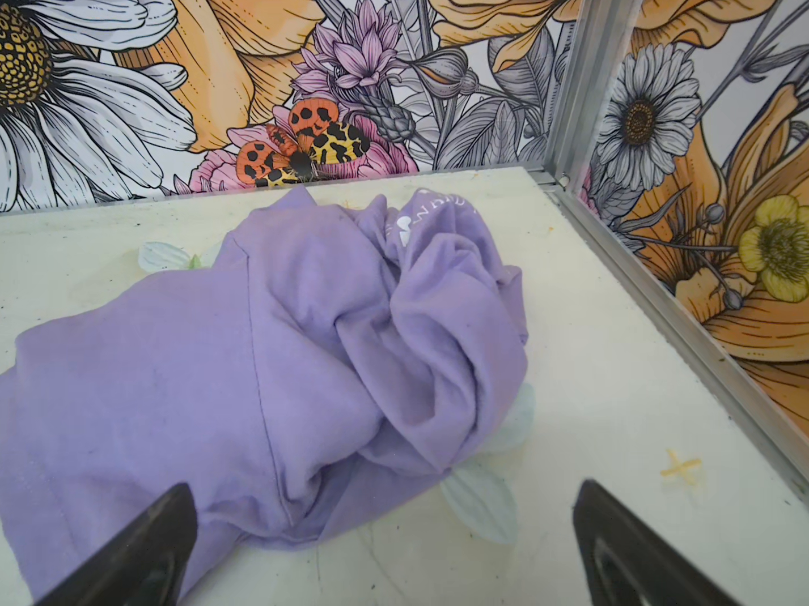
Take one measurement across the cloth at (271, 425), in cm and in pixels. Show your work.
Physical span ≈ 16.4 cm
Edges: (190, 270), (330, 536)
Apparent span = √((330 - 190)² + (536 - 270)²) = 301 px
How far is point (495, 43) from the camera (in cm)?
39.2
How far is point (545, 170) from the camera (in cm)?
47.0
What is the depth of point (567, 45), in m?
0.403
